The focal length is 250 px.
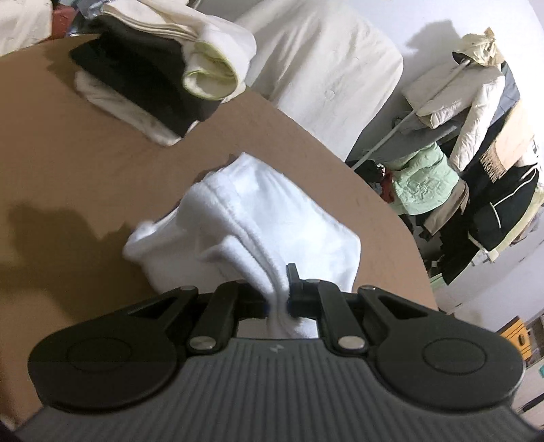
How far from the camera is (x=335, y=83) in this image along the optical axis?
103.9cm

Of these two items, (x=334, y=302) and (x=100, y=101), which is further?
(x=100, y=101)

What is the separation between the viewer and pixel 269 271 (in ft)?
0.38

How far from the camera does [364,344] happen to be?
62 mm

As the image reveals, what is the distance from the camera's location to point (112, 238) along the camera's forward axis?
0.24 m

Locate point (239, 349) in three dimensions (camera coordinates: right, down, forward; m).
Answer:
(-0.010, 0.034, 0.064)

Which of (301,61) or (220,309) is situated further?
(301,61)

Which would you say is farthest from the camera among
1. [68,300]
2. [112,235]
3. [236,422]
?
[112,235]

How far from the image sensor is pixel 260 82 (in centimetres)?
105.5

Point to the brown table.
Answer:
[84, 163]

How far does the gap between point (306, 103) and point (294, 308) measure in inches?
45.11

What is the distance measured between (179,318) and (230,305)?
0.02 metres

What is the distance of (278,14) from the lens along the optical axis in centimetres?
88.8

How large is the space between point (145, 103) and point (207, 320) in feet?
1.29

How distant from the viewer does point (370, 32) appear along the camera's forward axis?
0.94 m

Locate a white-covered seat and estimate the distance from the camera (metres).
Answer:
(323, 61), 0.972 metres

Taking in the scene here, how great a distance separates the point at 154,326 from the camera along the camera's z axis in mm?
67

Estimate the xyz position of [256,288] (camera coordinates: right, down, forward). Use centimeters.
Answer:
(-0.8, 2.7, 11.1)

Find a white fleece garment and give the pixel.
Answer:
[258,217]
